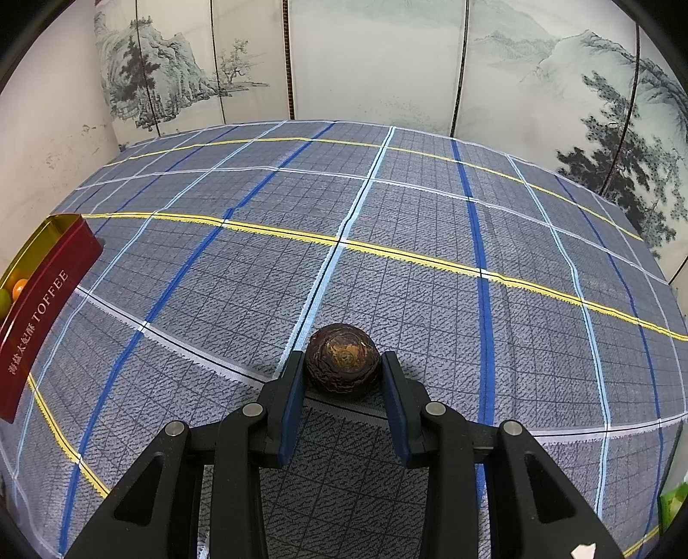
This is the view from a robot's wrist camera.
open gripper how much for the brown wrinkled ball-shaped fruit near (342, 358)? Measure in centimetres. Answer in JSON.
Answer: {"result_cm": 3.2}
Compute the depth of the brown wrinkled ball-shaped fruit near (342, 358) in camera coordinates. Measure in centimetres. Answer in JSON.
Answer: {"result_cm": 10.8}
